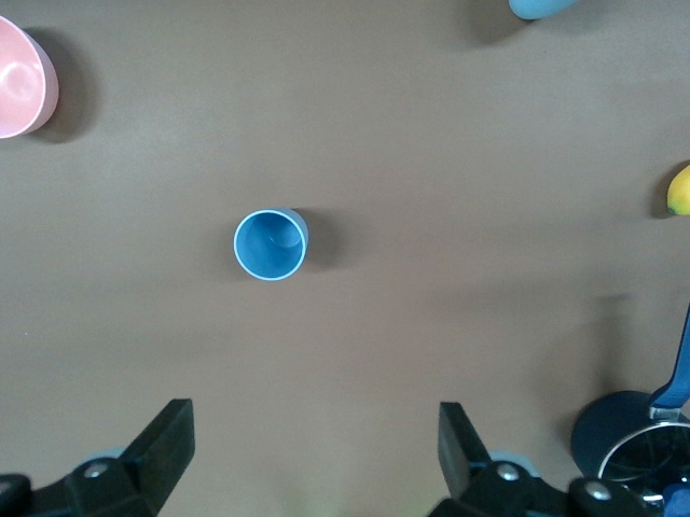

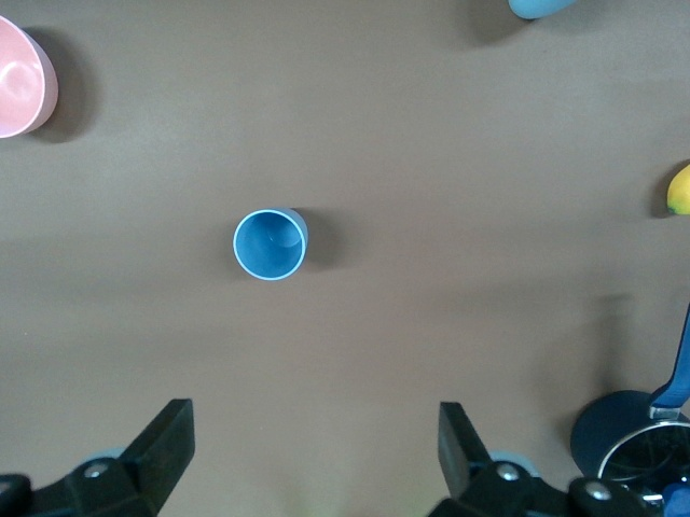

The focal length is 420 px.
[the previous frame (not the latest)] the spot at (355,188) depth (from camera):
540 millimetres
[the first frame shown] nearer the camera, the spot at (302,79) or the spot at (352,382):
The spot at (302,79)
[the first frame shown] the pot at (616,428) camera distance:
540 millimetres
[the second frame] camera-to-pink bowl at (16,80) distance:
507 millimetres
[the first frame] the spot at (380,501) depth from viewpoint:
658 millimetres
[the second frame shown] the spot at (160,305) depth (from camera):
588 millimetres
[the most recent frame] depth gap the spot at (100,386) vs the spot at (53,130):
89 millimetres
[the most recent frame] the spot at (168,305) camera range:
588 millimetres
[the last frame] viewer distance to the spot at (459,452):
120 millimetres
